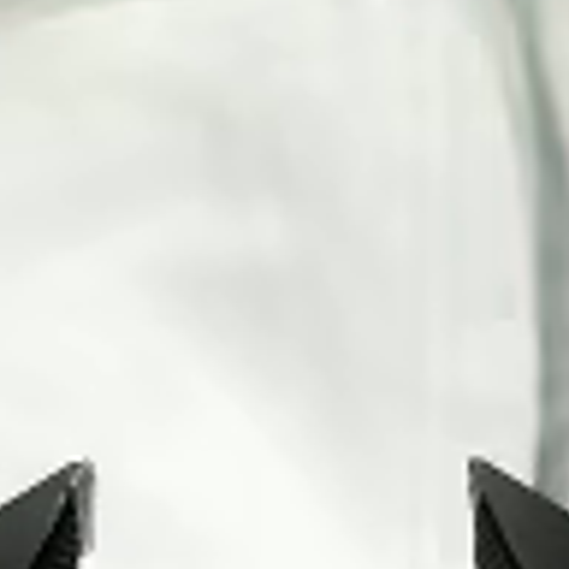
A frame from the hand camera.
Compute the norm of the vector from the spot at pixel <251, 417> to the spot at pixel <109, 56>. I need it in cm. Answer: Roughly 8.4cm.
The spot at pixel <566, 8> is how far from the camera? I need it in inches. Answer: Close to 9.4in.
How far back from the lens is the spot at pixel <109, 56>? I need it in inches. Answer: Roughly 10.5in.
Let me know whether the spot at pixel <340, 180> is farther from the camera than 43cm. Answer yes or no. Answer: no
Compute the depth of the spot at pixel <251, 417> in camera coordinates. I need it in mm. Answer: It's roughly 296mm from the lens.
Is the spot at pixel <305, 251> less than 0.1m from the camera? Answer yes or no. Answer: no
